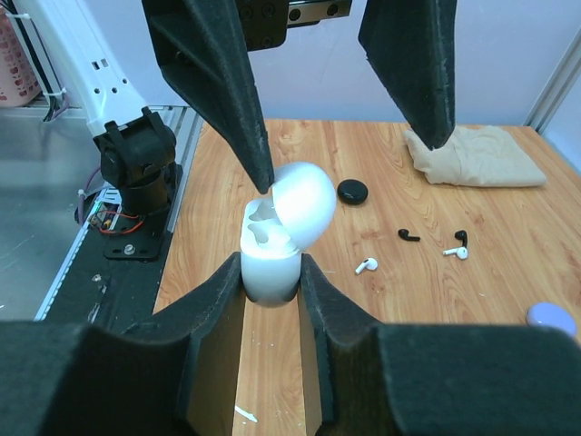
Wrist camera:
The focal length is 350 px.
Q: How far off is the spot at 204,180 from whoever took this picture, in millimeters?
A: 585 mm
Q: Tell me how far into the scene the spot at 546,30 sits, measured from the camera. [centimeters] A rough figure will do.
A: 66 cm
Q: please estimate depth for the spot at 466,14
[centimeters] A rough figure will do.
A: 63 cm
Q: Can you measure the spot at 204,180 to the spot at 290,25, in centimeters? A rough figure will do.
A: 44 cm
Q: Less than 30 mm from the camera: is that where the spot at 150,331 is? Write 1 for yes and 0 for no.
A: 0
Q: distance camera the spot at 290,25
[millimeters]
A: 168 mm
